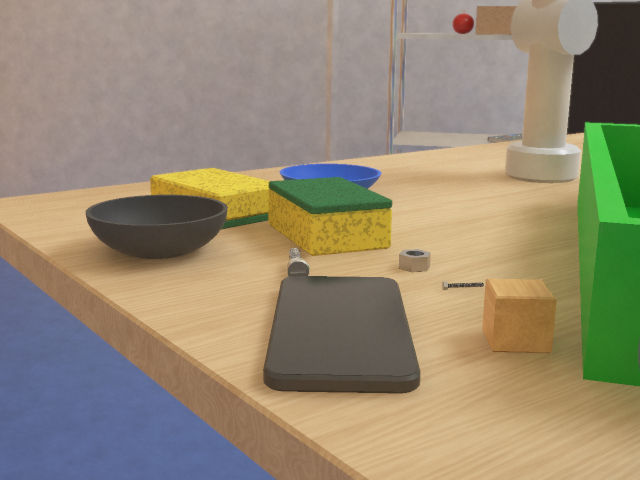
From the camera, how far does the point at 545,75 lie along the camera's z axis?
32.27 inches

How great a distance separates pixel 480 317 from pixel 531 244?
0.562 feet

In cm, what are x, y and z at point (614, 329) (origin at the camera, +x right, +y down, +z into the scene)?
(13.3, 4.0, 35.8)

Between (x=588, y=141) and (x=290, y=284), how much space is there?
0.27m

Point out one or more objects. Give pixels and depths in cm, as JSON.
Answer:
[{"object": "phone", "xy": [340, 337], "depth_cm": 39.2}, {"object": "nut", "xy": [414, 260], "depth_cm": 52.3}]

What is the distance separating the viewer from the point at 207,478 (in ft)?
5.68

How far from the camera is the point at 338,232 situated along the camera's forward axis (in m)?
0.56

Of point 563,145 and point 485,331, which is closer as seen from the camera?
point 485,331

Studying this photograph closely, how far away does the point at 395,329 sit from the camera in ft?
1.32

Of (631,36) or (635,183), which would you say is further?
(631,36)

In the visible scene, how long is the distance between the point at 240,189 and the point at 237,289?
169 millimetres

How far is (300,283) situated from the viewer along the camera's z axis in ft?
1.55

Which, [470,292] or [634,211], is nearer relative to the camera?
[470,292]

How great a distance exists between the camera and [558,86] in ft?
2.69

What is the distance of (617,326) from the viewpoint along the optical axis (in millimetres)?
357

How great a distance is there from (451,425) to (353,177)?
19.30 inches

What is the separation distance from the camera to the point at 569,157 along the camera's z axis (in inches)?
32.59

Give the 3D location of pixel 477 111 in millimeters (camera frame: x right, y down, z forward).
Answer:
(677, -552, 3419)
